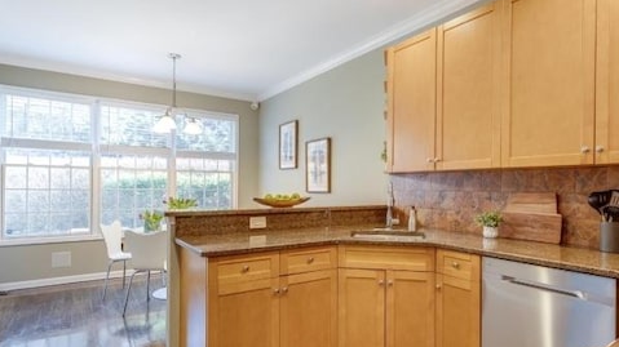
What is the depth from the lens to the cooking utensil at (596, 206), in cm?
210.2
